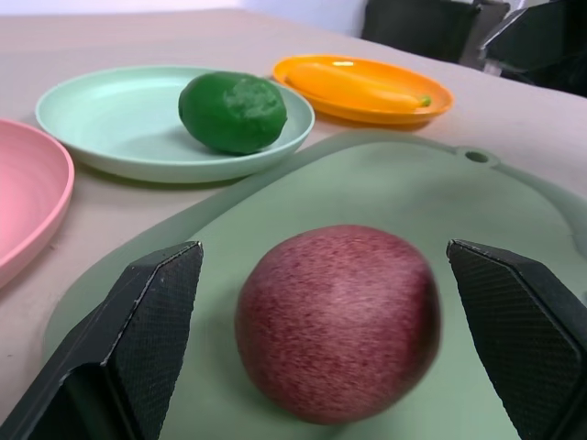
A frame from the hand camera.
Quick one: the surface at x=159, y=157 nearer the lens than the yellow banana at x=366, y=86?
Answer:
Yes.
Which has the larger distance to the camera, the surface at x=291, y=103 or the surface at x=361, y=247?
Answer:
The surface at x=291, y=103, by depth.
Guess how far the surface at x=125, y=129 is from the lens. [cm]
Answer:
Approximately 27.7 centimeters.
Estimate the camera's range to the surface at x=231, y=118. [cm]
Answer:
I'd say 23.5 centimeters.
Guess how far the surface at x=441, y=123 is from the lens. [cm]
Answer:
37.6 centimeters or so.
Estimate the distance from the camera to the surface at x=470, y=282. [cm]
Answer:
I'd estimate 8.9 centimeters.
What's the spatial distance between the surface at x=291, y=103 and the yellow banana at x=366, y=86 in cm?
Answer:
Roughly 11.2 centimeters.
